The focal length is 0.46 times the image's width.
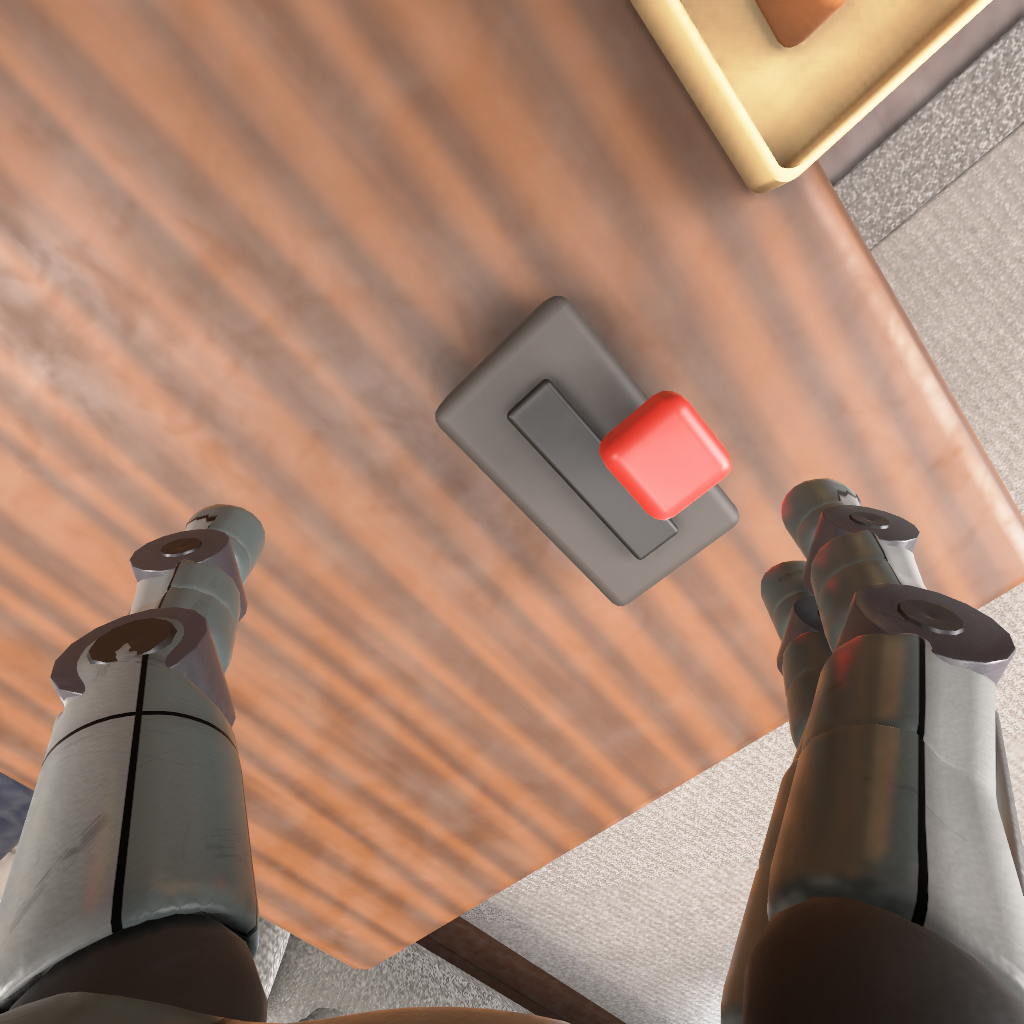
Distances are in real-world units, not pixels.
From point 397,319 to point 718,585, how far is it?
273 mm

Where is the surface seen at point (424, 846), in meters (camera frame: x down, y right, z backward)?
(0.304, -0.080, -0.446)

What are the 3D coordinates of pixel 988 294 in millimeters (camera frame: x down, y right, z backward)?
(-426, 933, -959)

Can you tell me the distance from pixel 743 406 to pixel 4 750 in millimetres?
623

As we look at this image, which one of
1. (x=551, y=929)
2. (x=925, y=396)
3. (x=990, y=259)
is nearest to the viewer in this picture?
(x=925, y=396)

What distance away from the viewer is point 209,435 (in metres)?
0.30

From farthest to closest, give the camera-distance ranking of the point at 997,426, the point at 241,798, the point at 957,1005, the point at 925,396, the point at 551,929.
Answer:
1. the point at 551,929
2. the point at 997,426
3. the point at 925,396
4. the point at 241,798
5. the point at 957,1005

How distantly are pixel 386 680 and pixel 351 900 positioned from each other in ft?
0.90

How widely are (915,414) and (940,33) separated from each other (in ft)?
0.60

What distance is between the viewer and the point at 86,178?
253mm

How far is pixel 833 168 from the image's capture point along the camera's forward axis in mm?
899

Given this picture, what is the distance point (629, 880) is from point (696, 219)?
6.426 ft

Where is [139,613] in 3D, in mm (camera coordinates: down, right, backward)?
(17, -63, -83)

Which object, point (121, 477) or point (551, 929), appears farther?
point (551, 929)

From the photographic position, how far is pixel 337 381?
0.29 m

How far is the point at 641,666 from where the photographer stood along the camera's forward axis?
0.37 metres

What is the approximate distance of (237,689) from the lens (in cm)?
37.8

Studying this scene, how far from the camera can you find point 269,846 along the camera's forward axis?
1.462ft

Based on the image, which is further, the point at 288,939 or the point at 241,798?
the point at 288,939

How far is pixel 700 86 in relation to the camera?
0.23 m

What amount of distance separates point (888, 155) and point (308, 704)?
4.102 feet

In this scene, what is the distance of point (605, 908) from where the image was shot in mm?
1678

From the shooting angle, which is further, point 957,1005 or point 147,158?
point 147,158
